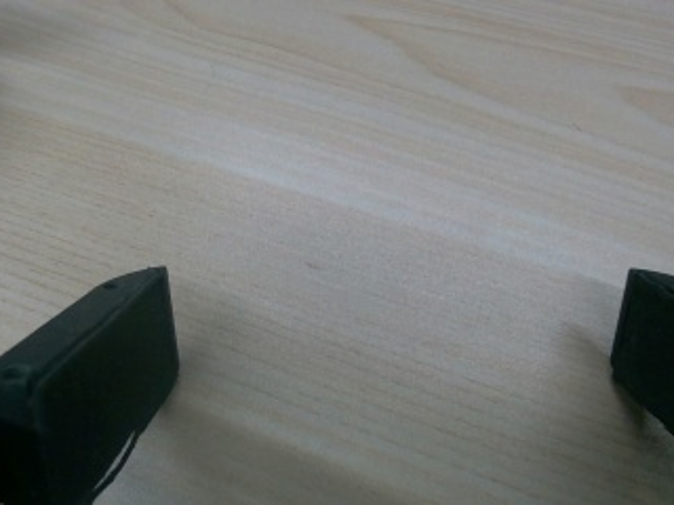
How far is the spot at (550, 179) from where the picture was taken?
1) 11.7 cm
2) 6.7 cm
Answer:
1)
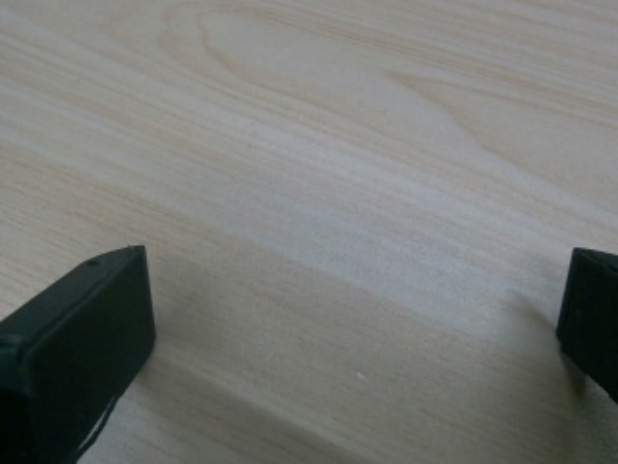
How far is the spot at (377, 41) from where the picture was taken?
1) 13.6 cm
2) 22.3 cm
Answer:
1)
